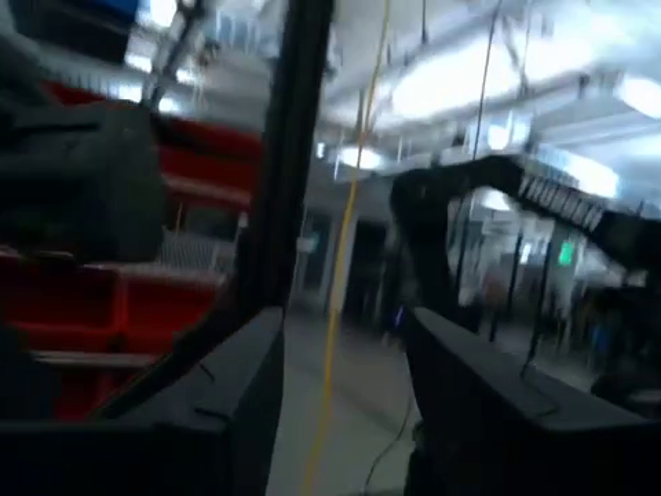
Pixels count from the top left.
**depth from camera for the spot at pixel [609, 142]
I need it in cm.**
442.6 cm

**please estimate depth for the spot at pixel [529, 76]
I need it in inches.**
157.7 in

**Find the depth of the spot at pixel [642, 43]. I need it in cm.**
347.7 cm

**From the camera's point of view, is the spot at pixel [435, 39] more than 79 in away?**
yep

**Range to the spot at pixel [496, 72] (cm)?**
405.9 cm

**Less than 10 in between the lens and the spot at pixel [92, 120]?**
yep

